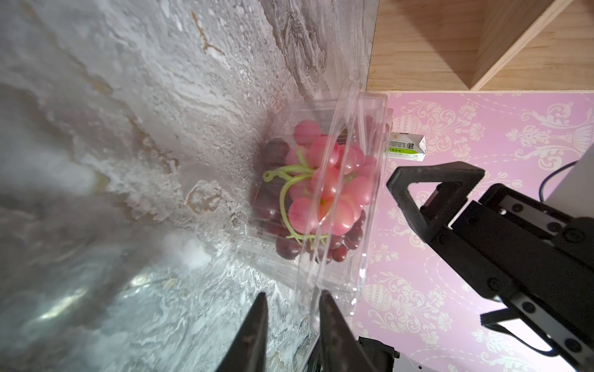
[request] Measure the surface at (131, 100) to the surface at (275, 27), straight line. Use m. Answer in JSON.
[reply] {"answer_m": 0.107}
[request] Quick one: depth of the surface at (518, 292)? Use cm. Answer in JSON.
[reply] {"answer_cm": 13.1}
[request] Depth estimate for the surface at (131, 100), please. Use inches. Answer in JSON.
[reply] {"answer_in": 2.8}
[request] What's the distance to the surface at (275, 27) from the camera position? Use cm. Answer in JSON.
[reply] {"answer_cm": 13.9}
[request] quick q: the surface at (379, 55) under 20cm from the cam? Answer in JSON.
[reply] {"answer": false}
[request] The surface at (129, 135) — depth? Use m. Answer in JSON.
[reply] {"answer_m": 0.073}
